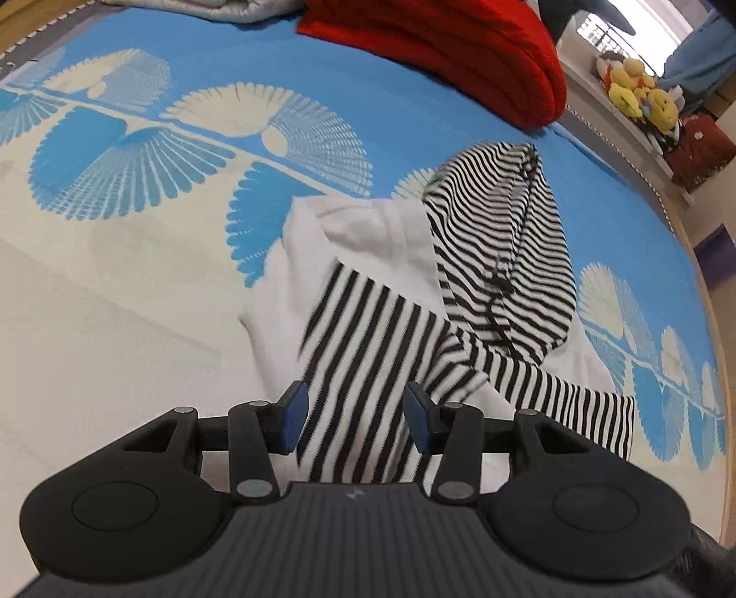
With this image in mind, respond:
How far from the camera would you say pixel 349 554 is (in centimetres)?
4.4

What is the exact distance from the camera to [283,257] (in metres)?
0.304

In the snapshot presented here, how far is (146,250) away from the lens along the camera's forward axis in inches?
10.64

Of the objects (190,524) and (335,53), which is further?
(335,53)

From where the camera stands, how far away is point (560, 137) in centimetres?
70.8

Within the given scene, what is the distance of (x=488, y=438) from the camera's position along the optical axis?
89mm

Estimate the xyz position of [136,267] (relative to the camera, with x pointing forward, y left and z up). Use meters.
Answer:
(0.261, 0.200, 0.037)

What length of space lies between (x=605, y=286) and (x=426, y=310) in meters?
0.432

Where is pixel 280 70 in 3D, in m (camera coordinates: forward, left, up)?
(0.434, 0.122, 0.374)

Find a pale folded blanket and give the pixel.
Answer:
(207, 6)

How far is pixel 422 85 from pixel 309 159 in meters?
0.355

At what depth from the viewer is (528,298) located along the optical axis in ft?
1.262

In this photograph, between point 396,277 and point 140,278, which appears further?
point 396,277

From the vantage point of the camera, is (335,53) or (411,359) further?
(335,53)

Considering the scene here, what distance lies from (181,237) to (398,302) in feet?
0.702

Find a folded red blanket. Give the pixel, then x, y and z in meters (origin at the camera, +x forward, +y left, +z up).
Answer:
[460, 50], at (0.500, -0.197, 0.496)

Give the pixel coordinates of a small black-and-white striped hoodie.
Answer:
(368,331)

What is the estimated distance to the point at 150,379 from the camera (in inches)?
9.19

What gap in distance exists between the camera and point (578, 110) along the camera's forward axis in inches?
34.27

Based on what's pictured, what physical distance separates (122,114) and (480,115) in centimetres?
62.5
